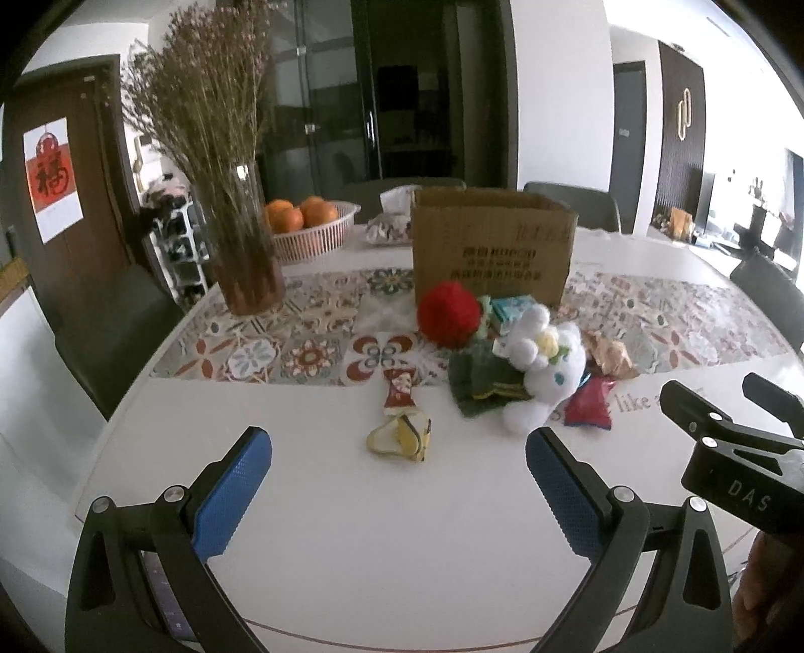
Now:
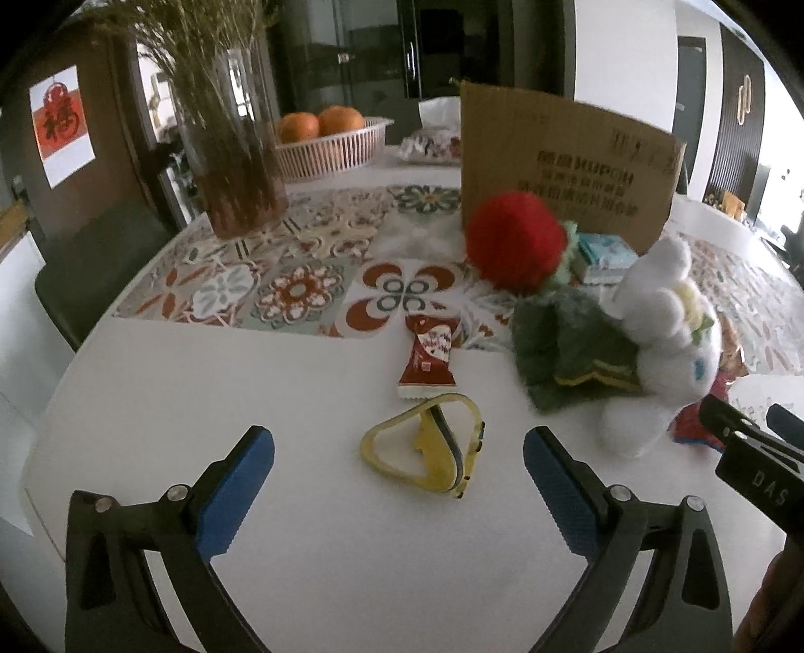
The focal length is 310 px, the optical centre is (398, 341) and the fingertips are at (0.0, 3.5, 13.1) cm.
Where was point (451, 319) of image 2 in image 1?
[411, 369]
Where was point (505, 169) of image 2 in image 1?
[442, 263]
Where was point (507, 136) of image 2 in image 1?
[442, 242]
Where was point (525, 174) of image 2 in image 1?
[456, 265]
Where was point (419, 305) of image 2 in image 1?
[391, 362]
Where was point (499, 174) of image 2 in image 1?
[438, 267]
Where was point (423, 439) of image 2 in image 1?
[399, 432]
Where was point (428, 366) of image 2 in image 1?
[399, 396]
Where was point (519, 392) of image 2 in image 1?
[454, 406]
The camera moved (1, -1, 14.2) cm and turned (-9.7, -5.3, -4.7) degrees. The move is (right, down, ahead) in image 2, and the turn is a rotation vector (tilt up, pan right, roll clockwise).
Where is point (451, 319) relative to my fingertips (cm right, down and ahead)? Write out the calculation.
Same point in image 1: (411, 369)
Lens distortion: too large to triangulate
Estimated depth ~ 20.1 cm
Right of the camera = (x - centre x) * depth / focal length = (451 - 398) * 20.1 / 310 = 3.4 cm
Down from the camera = (y - centre y) * depth / focal length = (319 - 341) * 20.1 / 310 = -1.4 cm
Offset = (right, down, depth) - fingertips = (3.4, -1.4, 20.1) - (0.0, 3.5, 13.1) = (3.4, -4.9, 7.0) cm
Between the fingers? no
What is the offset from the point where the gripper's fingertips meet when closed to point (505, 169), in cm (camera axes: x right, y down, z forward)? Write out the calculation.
Same point in image 1: (442, 263)
Lens distortion: too large to triangulate
Estimated depth ~ 23.8 cm
Right of the camera ~ 9.8 cm
Down from the camera ~ -15.7 cm
Offset = (right, down, depth) - fingertips = (9.8, -15.7, 23.8) - (0.0, 3.5, 13.1) = (9.8, -19.2, 10.7) cm
Between the fingers? no
